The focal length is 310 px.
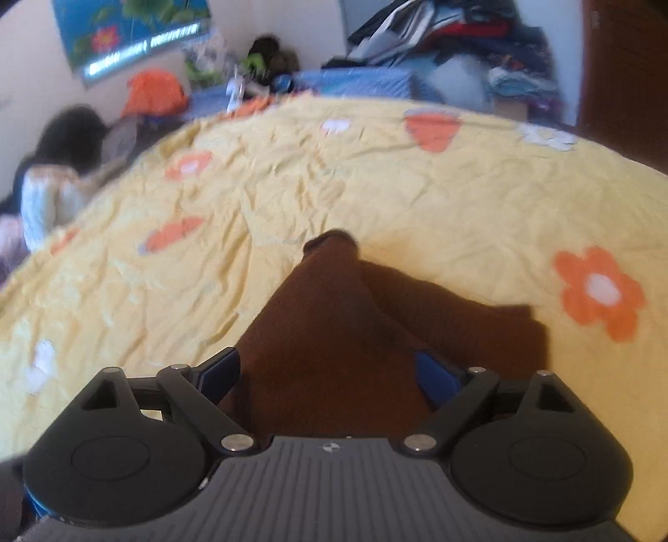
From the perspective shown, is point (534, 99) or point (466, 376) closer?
point (466, 376)

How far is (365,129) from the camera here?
41.8cm

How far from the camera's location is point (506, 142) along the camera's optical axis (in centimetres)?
34.5

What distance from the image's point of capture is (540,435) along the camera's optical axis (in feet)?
0.171

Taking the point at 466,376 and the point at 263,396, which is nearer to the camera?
the point at 466,376

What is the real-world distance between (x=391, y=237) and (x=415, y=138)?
211 mm

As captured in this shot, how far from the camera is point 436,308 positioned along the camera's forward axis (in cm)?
17.4

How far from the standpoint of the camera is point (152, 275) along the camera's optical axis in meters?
0.282

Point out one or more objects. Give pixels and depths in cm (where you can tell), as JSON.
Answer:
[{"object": "bedspread", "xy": [418, 188], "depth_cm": 29.8}, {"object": "person", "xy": [54, 184]}]

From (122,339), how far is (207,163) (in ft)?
1.065

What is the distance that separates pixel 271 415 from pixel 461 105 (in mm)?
1721

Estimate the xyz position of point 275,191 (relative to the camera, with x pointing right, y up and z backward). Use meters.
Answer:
(-0.062, 0.099, -0.335)

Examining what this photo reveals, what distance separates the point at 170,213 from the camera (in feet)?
1.181

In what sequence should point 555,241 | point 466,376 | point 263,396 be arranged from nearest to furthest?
point 466,376 < point 263,396 < point 555,241

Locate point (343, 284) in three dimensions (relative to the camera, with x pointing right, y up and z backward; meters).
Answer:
(0.007, -0.003, -0.179)

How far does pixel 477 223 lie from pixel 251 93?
0.718 metres

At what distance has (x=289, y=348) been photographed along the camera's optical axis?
0.146m

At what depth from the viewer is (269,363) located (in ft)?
0.473
